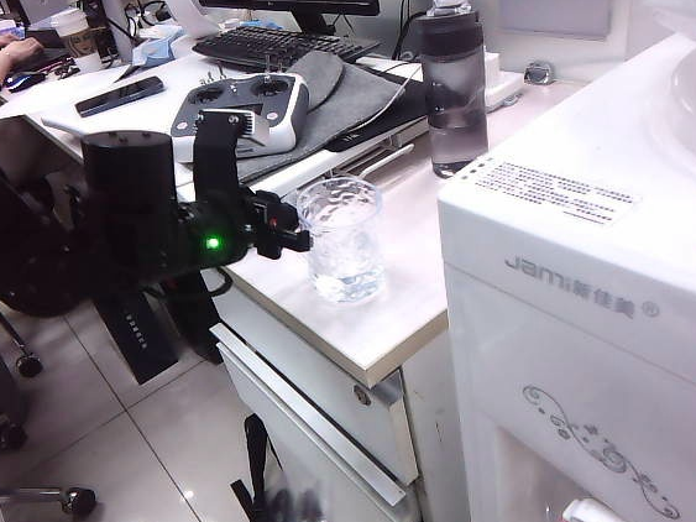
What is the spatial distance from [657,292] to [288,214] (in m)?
0.32

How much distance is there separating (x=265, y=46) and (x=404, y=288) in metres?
0.69

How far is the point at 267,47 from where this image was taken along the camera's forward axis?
1.04m

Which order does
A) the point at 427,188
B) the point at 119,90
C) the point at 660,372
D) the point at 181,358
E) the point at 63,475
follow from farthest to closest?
the point at 181,358
the point at 63,475
the point at 119,90
the point at 427,188
the point at 660,372

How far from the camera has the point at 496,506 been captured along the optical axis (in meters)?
0.39

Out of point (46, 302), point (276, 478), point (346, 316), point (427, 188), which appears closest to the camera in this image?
point (46, 302)

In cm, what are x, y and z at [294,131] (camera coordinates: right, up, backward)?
(-6.6, 16.1, -70.1)

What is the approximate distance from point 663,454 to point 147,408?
1.51 m

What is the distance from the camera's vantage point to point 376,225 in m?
0.50

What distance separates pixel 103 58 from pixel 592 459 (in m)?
1.64

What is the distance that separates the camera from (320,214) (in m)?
0.52

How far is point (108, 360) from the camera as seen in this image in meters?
1.75

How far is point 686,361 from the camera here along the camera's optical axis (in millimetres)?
212

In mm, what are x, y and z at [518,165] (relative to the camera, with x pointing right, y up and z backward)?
(84, 47, -281)

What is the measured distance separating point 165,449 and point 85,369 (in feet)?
1.61

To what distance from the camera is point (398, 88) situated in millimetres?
765

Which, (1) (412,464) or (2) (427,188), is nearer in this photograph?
(1) (412,464)

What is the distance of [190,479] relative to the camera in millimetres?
1326

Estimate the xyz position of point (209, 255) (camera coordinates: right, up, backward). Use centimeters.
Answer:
(-11.4, 0.5, -46.2)

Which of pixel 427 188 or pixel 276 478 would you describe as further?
pixel 276 478

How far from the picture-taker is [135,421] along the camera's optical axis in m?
1.51

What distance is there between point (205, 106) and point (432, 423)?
0.49 metres

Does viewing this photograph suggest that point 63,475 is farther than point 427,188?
Yes
